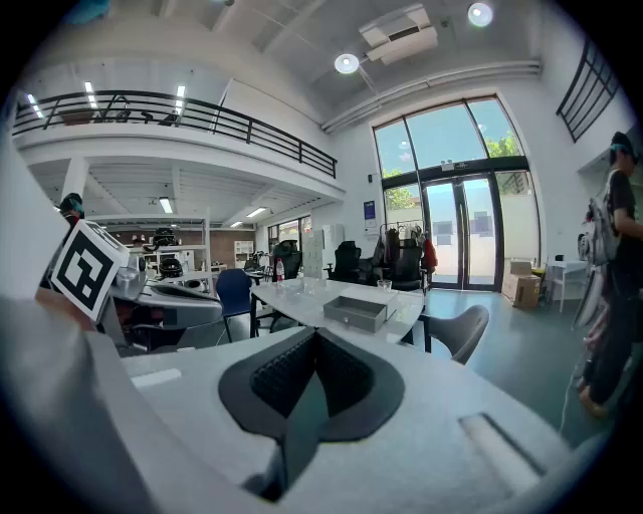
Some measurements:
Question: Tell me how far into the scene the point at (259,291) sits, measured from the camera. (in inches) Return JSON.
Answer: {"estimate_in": 44.3}

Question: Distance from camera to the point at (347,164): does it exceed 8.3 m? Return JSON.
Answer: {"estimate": false}

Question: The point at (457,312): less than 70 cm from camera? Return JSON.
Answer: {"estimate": false}

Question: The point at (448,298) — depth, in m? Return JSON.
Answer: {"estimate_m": 2.229}

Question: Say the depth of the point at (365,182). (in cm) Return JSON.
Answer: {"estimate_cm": 360.8}

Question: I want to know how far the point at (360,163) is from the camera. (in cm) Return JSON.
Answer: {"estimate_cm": 365.8}

